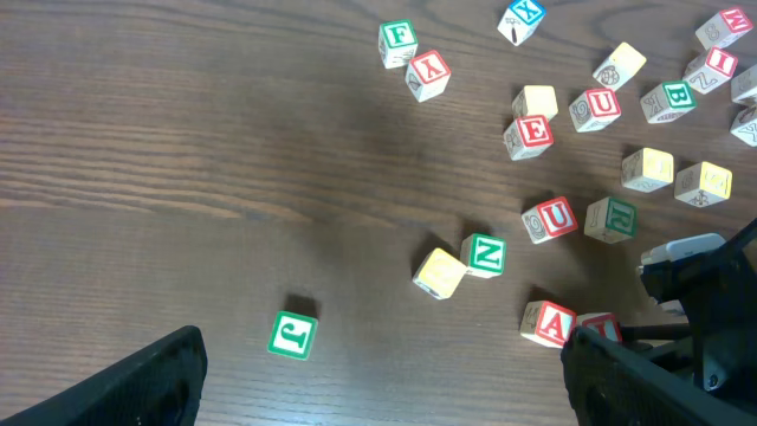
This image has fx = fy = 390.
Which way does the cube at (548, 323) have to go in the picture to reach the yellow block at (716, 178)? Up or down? Up
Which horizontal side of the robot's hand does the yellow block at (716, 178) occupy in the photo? Right
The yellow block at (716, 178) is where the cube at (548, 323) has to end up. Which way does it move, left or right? Right
